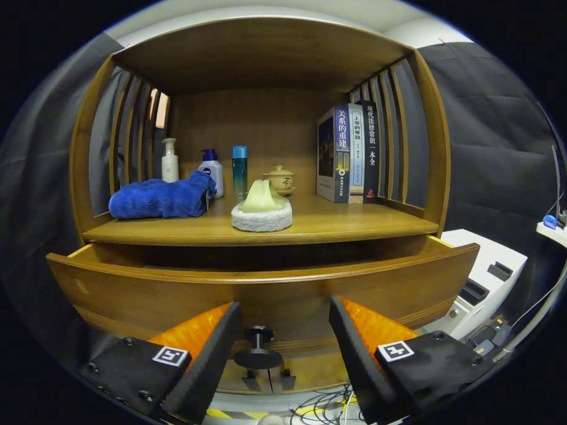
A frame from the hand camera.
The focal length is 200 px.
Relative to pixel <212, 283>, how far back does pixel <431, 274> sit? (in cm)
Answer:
2.3
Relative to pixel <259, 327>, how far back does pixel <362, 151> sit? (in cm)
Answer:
25.6
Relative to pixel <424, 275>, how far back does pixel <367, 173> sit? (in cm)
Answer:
25.5
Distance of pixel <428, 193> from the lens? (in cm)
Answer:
26.0
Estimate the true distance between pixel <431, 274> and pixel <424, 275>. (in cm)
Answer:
1.1
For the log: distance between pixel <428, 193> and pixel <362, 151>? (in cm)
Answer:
18.2
